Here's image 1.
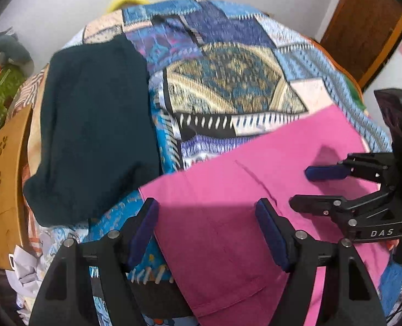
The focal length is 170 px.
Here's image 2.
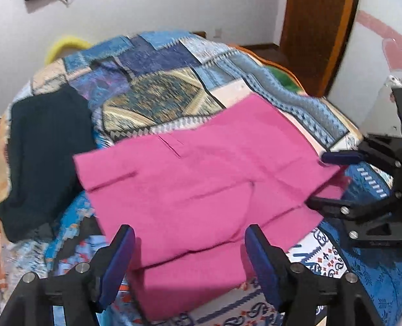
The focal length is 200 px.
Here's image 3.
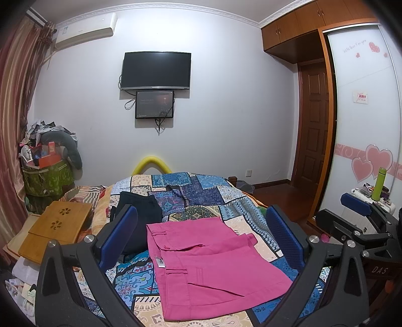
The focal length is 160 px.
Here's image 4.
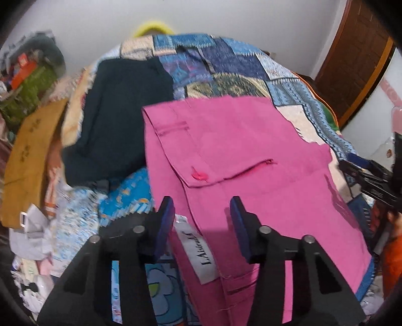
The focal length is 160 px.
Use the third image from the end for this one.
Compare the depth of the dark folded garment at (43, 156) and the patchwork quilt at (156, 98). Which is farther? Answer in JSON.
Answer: {"answer": "patchwork quilt"}
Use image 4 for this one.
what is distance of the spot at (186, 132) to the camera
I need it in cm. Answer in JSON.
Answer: {"answer_cm": 21.8}
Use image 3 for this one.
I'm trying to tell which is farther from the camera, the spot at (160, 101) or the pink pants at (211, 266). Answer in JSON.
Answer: {"answer": "spot at (160, 101)"}
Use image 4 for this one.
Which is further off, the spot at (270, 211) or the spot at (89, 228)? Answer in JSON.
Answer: {"answer": "spot at (89, 228)"}
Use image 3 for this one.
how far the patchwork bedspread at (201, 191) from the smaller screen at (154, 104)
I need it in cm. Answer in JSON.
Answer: {"answer_cm": 104.8}
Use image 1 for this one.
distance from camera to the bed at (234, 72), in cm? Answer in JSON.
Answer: {"answer_cm": 23.9}
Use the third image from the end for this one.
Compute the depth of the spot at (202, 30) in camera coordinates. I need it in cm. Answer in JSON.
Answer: {"answer_cm": 149.5}
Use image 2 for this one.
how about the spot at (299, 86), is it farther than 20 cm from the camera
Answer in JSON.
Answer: {"answer": true}
